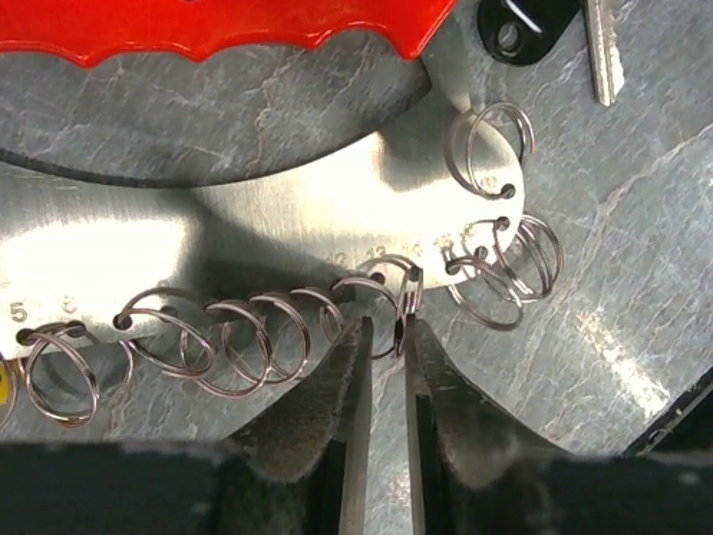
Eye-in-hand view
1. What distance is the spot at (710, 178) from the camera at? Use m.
0.175 metres or so.
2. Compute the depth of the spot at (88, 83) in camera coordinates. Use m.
Around 0.133 metres.
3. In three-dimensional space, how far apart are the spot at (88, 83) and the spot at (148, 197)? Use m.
About 0.026 metres apart.
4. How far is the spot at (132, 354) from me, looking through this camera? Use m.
It's 0.151 metres away.
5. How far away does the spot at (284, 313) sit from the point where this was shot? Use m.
I'd say 0.157 metres.
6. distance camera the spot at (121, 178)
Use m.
About 0.140 metres.
